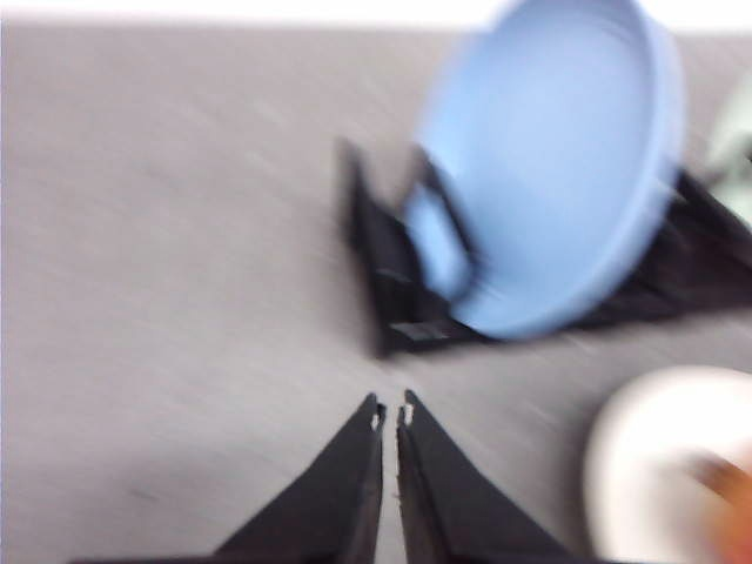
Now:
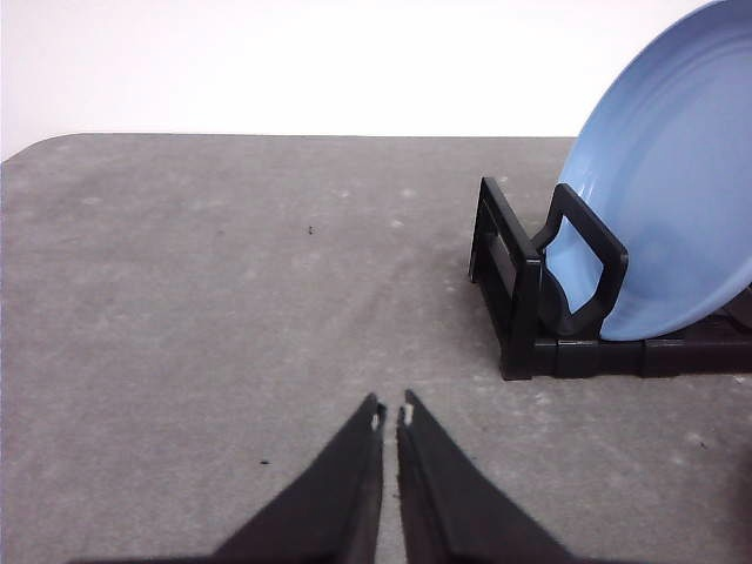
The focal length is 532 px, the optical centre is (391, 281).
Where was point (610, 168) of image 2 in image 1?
[473, 120]
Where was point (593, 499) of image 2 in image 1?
hidden
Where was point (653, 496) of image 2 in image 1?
[492, 470]
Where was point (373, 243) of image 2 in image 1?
[230, 190]
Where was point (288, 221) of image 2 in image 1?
[126, 160]
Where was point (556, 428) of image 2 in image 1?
hidden
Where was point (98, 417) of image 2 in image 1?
out of view
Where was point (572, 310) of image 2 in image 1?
[434, 287]
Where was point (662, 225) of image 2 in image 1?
[516, 198]
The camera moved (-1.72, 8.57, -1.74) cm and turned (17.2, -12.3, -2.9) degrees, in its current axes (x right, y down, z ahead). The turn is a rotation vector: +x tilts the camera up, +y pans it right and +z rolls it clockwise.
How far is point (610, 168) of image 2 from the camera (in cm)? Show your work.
Same point in image 1: (473, 120)
Lens distortion: small
With the camera's turn undone = (473, 120) rotated by (-17.2, 12.3, 2.9) degrees = (594, 288)
Disparity in y = 288 - 168 = 120 px
Pixels from centre = 288 - 281 = 7 px
Depth = (focal length * move down - pixels from centre * move ahead) / disparity = (532 * 8.57 - 7 * (-1.74)) / 120 = (4559.24 - (-12.18)) / 120 = 4571.42 / 120 = 38.1 cm
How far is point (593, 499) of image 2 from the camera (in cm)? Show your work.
Same point in image 1: hidden, so can't triangulate
Depth by eye ≈ 24.3 cm
